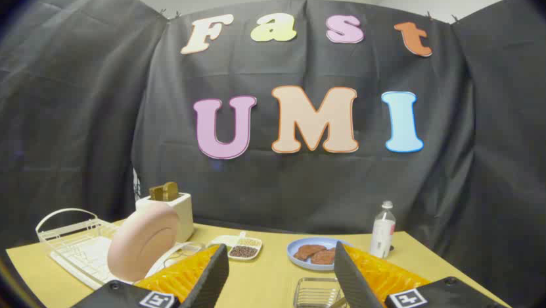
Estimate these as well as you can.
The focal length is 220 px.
Which object has the greater depth, the spot at (207, 255) or the spot at (325, 122)?
Answer: the spot at (325, 122)
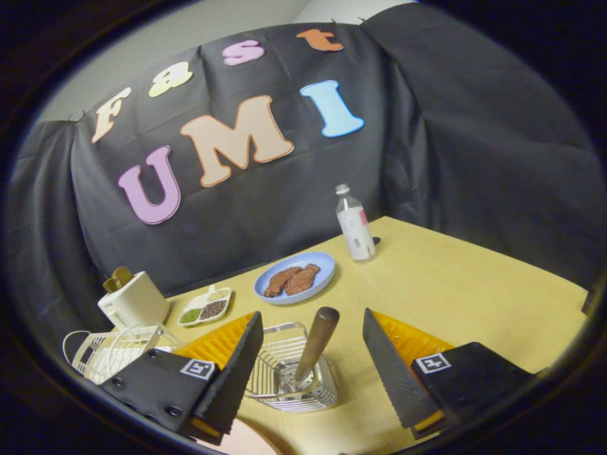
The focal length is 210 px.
Which object has the greater depth, the spot at (349, 306) or the spot at (201, 219)?
Answer: the spot at (201, 219)
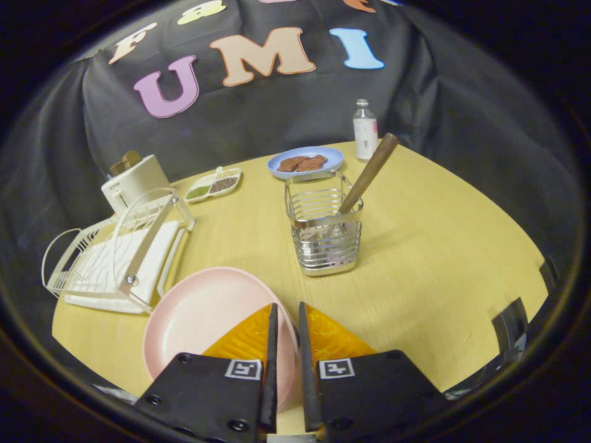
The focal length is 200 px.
Which object has the greater depth, the spot at (325, 114) or the spot at (417, 210)?
Answer: the spot at (325, 114)
